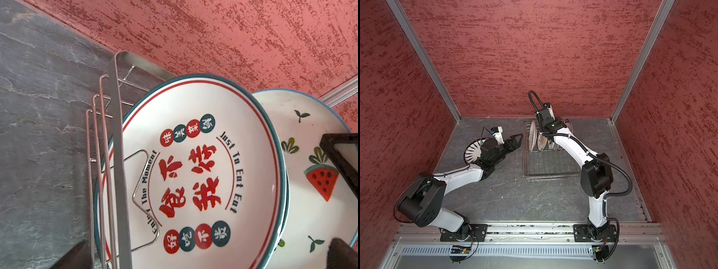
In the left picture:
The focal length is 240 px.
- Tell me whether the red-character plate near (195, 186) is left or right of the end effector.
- left
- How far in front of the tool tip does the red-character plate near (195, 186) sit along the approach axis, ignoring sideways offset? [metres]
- 0.112 metres
